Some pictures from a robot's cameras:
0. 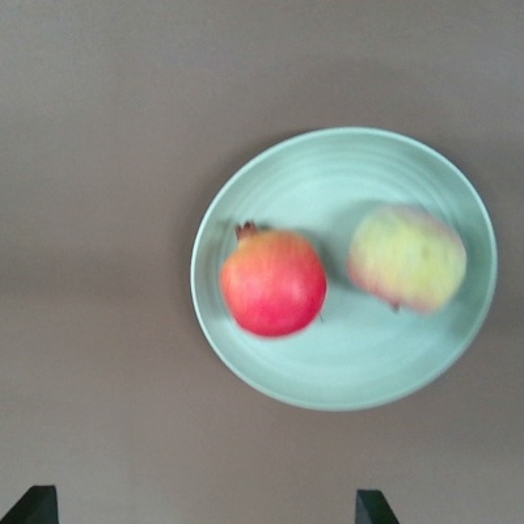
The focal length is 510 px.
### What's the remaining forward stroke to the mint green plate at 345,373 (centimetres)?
26.7 centimeters

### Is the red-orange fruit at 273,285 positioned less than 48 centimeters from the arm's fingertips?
yes

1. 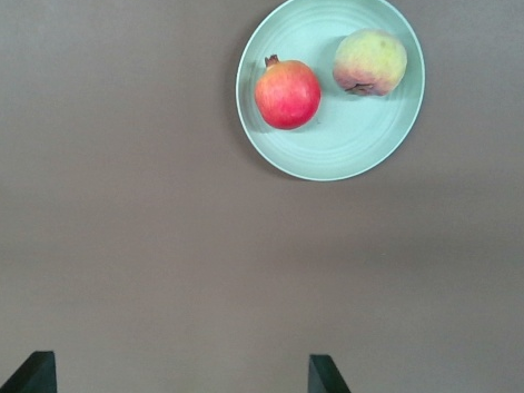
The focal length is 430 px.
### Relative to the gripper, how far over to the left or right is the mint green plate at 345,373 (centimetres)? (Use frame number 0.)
right: 9.9 centimeters

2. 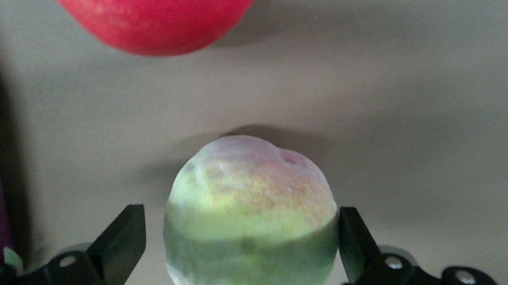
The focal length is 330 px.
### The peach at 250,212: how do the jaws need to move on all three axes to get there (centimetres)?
right: 0.4 centimeters; up: 1.9 centimeters; back: 3.7 centimeters

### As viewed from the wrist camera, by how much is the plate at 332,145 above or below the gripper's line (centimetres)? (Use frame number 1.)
up: 9.4 centimeters

